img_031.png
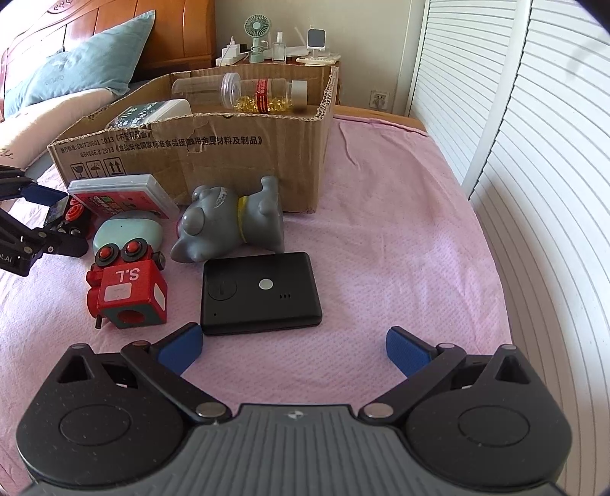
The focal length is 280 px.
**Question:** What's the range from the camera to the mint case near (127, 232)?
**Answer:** ~173 mm

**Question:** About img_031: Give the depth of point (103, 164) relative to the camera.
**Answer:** ~187 mm

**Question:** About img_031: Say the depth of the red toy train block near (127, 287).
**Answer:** ~138 mm

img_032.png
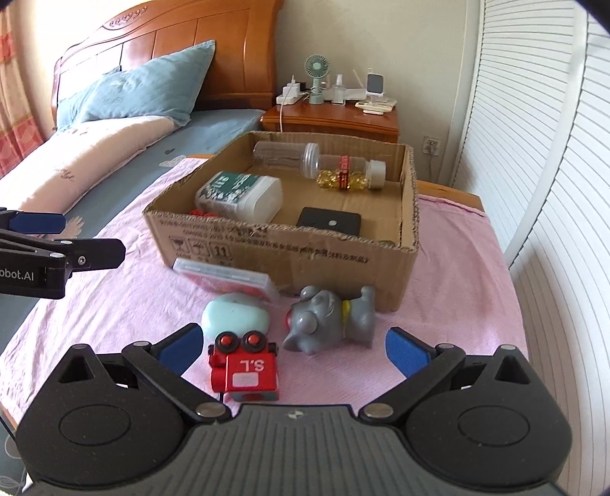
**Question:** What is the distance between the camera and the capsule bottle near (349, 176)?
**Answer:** ~357 mm

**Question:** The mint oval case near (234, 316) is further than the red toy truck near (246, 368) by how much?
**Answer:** ~39 mm

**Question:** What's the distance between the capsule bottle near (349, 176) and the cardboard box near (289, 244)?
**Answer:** ~184 mm

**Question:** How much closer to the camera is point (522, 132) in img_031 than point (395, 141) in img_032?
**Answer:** 512 mm

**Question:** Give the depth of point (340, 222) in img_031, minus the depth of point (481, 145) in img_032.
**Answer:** -619 mm

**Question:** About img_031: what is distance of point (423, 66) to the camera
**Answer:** ~852 mm

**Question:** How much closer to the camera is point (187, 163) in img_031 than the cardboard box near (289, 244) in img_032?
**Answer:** 39 mm

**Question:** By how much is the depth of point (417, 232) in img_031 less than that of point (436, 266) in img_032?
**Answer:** 85 mm

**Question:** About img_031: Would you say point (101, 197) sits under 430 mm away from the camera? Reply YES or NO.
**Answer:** YES

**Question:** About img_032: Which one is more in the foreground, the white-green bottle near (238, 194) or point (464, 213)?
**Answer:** The white-green bottle near (238, 194)

